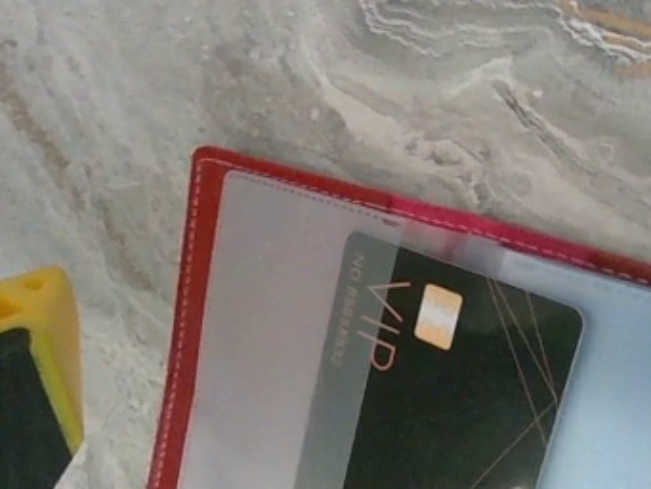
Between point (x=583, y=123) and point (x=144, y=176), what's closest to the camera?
point (x=583, y=123)
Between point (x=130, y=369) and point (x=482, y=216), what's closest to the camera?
point (x=482, y=216)
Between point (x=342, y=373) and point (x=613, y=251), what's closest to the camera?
point (x=613, y=251)
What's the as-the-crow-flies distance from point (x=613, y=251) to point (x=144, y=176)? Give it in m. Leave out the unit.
0.131
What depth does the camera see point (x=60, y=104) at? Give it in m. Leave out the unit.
0.237
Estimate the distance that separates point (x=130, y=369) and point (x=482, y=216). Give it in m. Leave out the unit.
0.120
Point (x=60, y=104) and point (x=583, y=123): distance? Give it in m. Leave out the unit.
0.166
